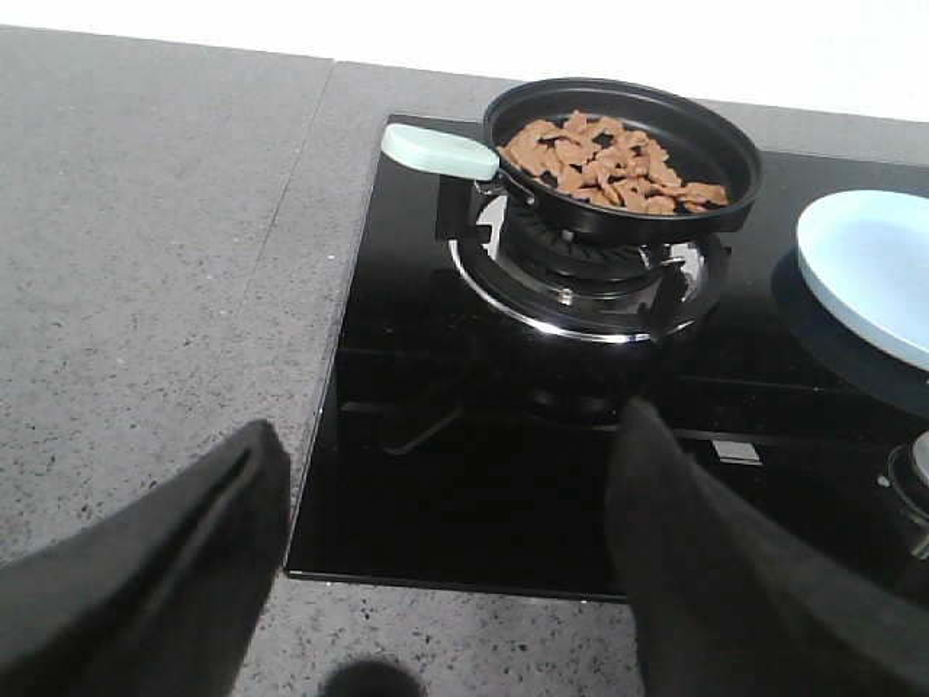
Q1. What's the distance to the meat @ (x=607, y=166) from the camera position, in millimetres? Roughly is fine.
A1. Estimated at 425 millimetres.

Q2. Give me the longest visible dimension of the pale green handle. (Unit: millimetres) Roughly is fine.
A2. Roughly 60 millimetres at its longest.

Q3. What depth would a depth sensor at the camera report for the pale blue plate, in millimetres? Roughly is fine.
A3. It's roughly 509 millimetres from the lens.

